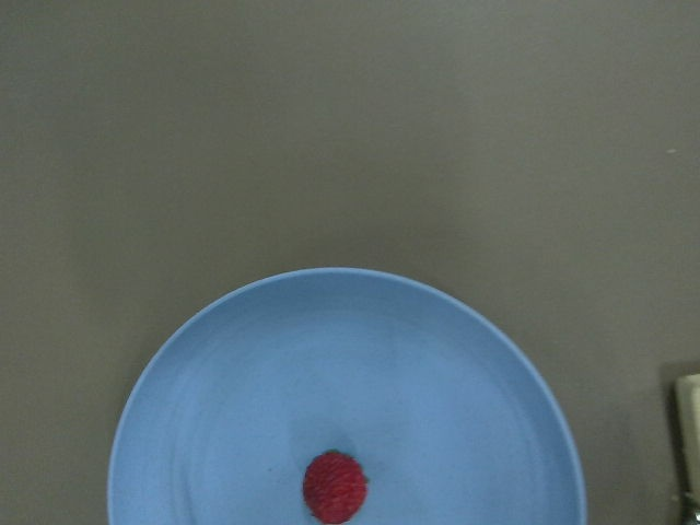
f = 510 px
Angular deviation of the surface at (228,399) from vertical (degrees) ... 74
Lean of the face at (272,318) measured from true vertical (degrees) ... 55
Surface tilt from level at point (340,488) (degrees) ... 15
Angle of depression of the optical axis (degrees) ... 83
